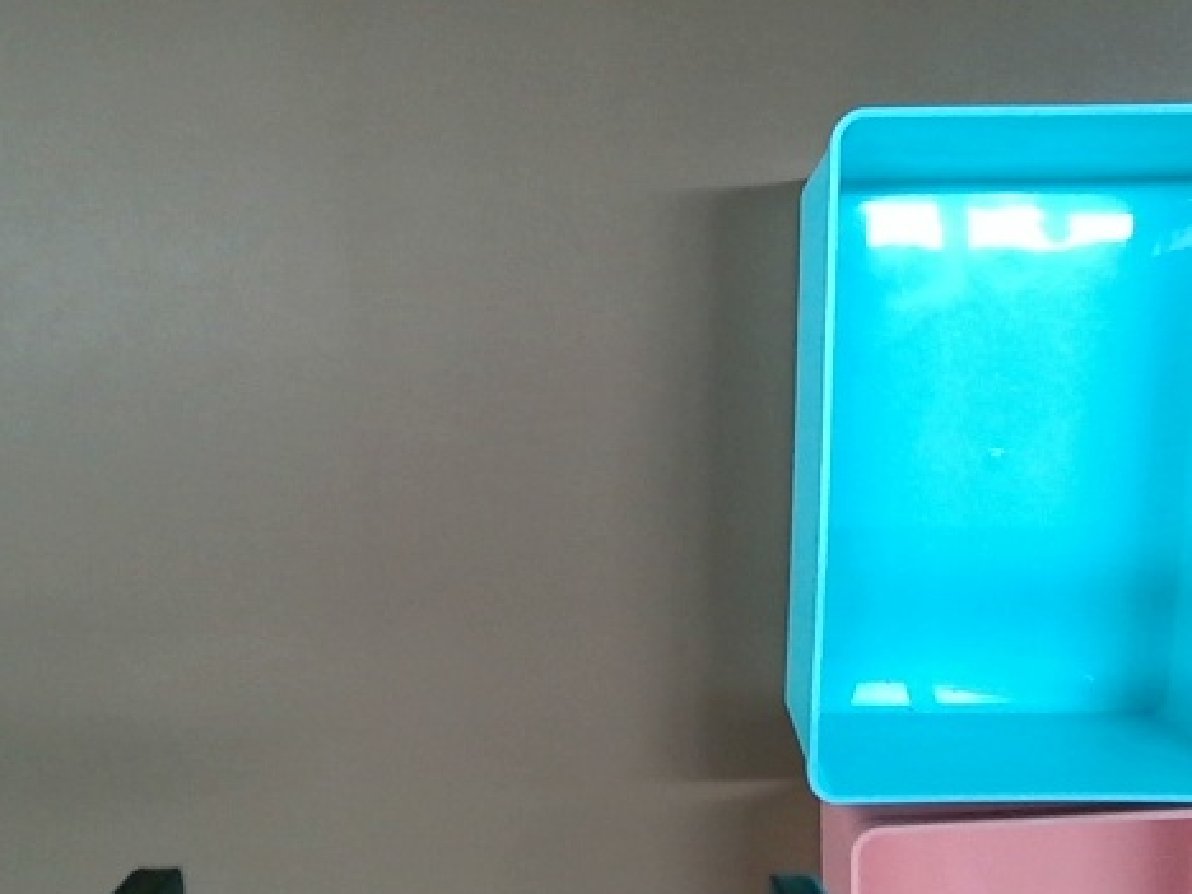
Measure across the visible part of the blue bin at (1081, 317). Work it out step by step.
True size ≈ 32.1 cm
Opposite edges: (1073, 108), (1073, 798)
Size in the image = 798 - 108 = 690 px
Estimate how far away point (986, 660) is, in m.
0.566
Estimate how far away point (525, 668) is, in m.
0.564
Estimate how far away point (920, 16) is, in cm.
50.2
